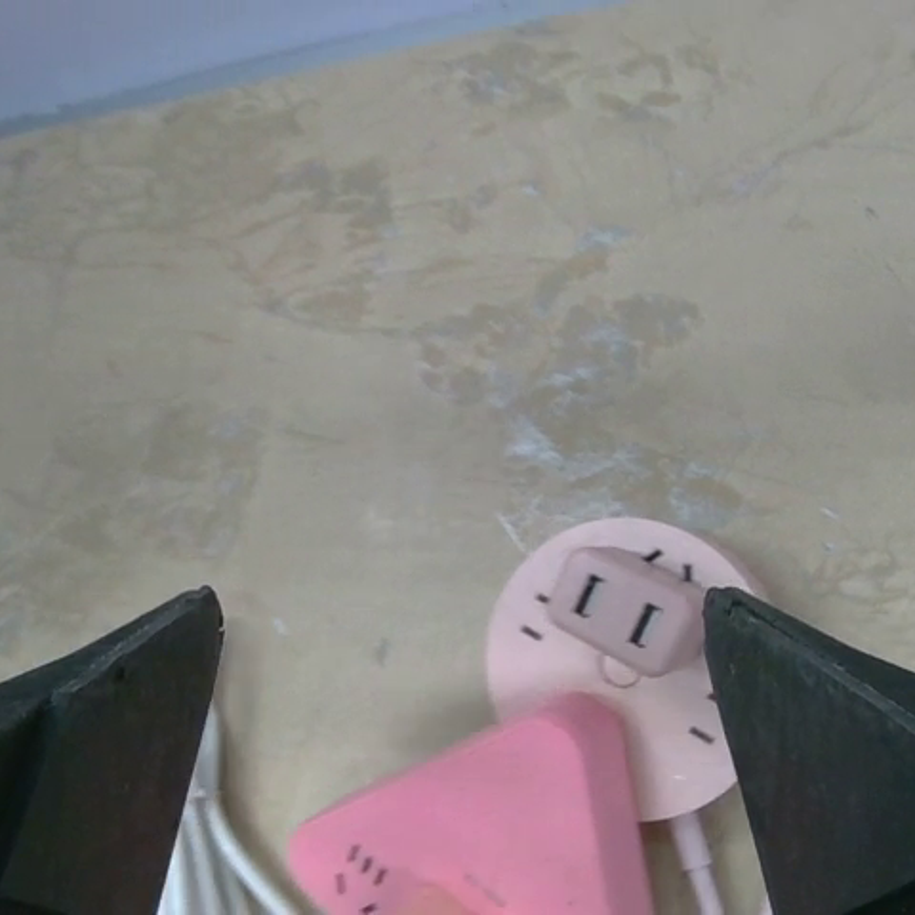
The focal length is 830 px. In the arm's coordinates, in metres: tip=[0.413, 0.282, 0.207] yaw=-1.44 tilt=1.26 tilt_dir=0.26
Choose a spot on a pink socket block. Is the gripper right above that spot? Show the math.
Pink socket block: pixel (500, 824)
Going straight down, the gripper lands at: (634, 716)
Error right in the image ~ -0.042 m
Error up in the image ~ -0.033 m
Image right, in the arm's axes = (cos(yaw), sin(yaw)) = (cos(-1.44), sin(-1.44)) = (0.130, -0.991)
Image up, in the arm's axes = (-sin(yaw), cos(yaw)) = (0.991, 0.130)
Move = error right * image right + error up * image up = -0.042 * (0.130, -0.991) + (-0.033) * (0.991, 0.130) = (-0.038, 0.037) m
Goal = tip + move = (0.413, 0.282) + (-0.038, 0.037) = (0.375, 0.319) m
Distance to move = sqrt((-0.038)**2 + 0.037**2) = 0.053 m
Lined up (within 0.02 m)? 0.053 >= 0.02, so no
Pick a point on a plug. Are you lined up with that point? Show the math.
Plug: pixel (622, 605)
Going straight down, the gripper lands at: (634, 716)
Error right in the image ~ 0.009 m
Error up in the image ~ 0.024 m
Image right, in the arm's axes = (cos(yaw), sin(yaw)) = (cos(-1.44), sin(-1.44)) = (0.130, -0.991)
Image up, in the arm's axes = (-sin(yaw), cos(yaw)) = (0.991, 0.130)
Move = error right * image right + error up * image up = 0.009 * (0.130, -0.991) + 0.024 * (0.991, 0.130) = (0.025, -0.006) m
Goal = tip + move = (0.413, 0.282) + (0.025, -0.006) = (0.438, 0.276) m
Distance to move = sqrt(0.025**2 + (-0.006)**2) = 0.026 m
Lined up (within 0.02 m)? 0.026 >= 0.02, so no
